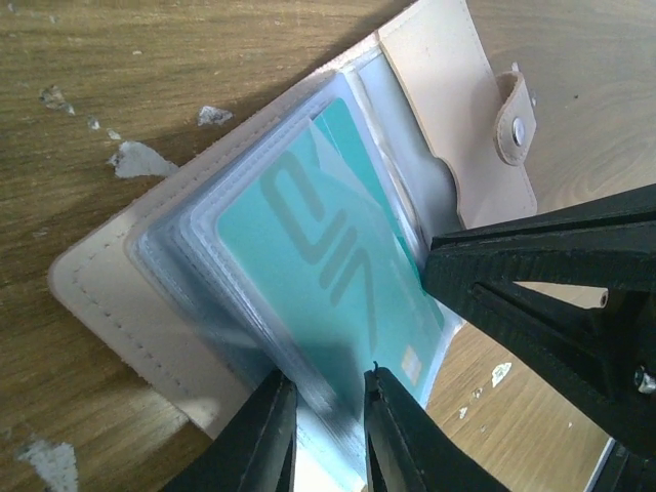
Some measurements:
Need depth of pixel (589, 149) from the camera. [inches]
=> 9.9
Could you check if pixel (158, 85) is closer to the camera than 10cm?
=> yes
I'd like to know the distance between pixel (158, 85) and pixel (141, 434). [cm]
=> 7.1
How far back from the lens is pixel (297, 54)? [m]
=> 0.104
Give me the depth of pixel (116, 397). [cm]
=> 7.8
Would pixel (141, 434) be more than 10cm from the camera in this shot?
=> no
